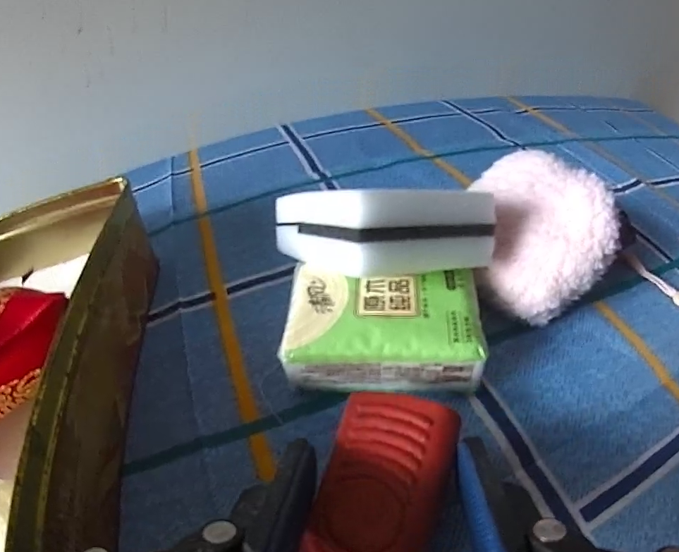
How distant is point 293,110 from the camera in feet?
1.206

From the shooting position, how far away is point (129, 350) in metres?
0.169

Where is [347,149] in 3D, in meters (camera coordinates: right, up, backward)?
(0.004, 0.096, -0.315)

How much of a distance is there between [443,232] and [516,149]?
0.704ft

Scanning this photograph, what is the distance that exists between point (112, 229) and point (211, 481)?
4.48 inches

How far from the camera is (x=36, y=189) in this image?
0.311 metres

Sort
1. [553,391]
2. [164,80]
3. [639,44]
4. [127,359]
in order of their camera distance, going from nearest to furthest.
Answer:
[553,391], [127,359], [164,80], [639,44]

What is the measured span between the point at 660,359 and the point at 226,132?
0.356 m

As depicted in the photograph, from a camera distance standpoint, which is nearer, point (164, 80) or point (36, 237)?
point (36, 237)

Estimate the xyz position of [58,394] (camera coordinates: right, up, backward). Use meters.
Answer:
(-0.087, -0.032, -0.107)

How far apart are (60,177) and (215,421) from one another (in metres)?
0.300

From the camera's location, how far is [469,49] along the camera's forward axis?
1.246 ft

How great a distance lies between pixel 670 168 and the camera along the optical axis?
0.296 metres

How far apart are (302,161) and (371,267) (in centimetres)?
19.3

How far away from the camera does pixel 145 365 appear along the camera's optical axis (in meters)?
0.173

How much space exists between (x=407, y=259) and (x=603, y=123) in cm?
37.6

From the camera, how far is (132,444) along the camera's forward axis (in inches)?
5.63

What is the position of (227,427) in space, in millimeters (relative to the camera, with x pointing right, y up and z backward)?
(-42, -54, -146)

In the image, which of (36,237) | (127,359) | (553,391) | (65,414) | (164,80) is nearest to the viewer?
(65,414)

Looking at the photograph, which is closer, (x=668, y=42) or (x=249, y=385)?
(x=249, y=385)

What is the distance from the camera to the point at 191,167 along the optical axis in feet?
1.059

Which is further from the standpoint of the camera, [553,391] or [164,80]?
[164,80]

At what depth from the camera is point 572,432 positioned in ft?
0.417
